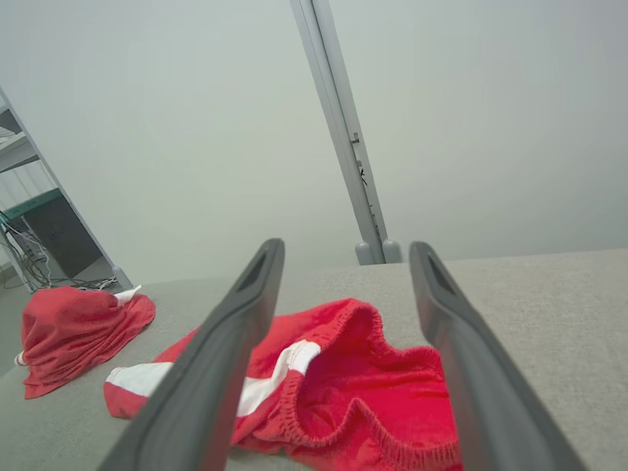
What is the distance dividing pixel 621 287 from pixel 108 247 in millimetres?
1388

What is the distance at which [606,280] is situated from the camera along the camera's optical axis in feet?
0.934

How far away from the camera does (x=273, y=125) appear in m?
0.709

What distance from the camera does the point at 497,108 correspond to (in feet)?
1.702

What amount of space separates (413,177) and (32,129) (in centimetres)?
115.8

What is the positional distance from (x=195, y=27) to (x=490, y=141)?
62.8cm

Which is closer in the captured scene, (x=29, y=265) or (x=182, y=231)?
(x=182, y=231)

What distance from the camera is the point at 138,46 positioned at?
0.745 metres

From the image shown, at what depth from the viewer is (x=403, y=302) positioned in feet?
1.153

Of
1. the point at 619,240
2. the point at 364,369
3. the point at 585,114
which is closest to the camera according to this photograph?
the point at 364,369

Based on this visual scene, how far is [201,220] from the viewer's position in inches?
37.44

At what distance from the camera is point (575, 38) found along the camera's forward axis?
42.7cm

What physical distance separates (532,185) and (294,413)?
0.587m

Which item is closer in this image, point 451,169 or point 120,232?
point 451,169

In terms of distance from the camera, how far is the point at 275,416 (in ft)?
0.714

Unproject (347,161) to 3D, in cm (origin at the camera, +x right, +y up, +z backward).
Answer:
(7.2, 15.9, -68.7)

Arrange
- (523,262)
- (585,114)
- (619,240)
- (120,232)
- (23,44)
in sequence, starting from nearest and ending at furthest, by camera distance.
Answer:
(523,262) → (585,114) → (619,240) → (23,44) → (120,232)

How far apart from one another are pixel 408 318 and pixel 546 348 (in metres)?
0.125

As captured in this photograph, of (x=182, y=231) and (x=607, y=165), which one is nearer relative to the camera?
(x=607, y=165)

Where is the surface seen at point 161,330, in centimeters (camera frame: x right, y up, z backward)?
(-21.4, -13.4, -47.6)

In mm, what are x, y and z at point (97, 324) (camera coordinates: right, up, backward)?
(-289, -119, -456)

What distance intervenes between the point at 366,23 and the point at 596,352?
576 mm

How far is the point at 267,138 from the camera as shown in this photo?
0.731m
